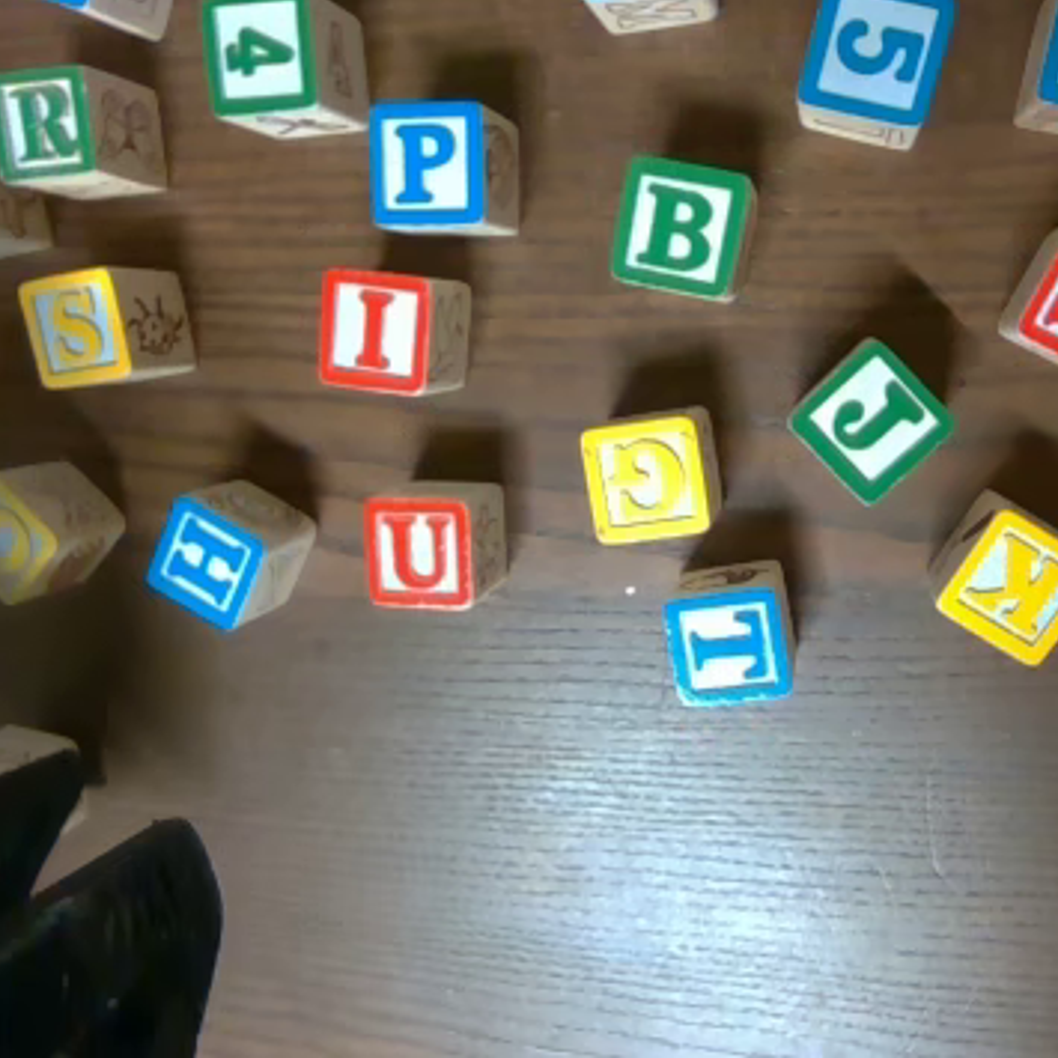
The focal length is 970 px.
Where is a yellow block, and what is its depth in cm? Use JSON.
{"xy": [1020, 585], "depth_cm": 23.7}
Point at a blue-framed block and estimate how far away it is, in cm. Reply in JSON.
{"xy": [889, 49], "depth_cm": 22.0}
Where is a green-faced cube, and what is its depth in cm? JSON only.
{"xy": [868, 418], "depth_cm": 23.7}
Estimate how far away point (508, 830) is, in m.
0.309
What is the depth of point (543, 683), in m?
0.297
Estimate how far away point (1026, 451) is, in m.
0.261
